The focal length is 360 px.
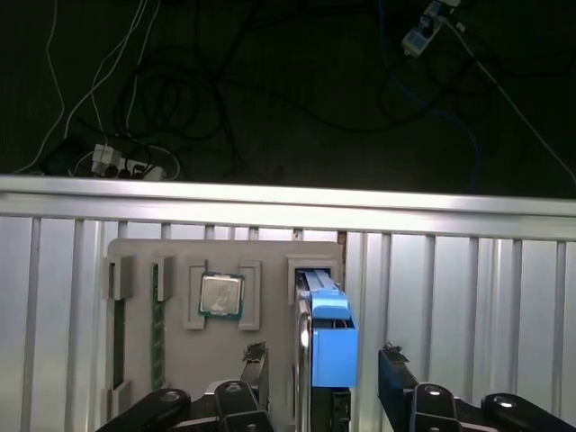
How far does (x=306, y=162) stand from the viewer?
3.747 ft

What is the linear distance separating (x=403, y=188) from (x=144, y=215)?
3.184ft

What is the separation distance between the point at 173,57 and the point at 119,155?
1.198 ft

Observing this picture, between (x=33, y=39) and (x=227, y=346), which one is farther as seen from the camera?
(x=33, y=39)

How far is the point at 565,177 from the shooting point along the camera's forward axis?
1147 millimetres

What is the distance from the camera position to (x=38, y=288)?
318mm

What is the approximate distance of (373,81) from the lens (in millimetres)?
1141

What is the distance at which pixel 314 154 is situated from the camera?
3.747ft

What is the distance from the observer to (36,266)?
0.321m

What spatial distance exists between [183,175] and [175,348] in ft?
2.993

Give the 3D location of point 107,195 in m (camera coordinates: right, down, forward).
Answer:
(-0.164, -0.023, 0.322)

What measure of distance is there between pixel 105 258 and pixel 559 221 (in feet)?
1.302

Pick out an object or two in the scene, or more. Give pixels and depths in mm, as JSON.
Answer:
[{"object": "processor chip", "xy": [220, 294], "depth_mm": 299}, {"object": "disk", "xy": [330, 346], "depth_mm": 160}]

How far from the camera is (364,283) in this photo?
12.54 inches

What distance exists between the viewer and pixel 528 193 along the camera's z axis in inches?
45.23

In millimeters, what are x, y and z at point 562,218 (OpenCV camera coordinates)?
(248, -2, 318)

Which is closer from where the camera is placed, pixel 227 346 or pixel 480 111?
pixel 227 346
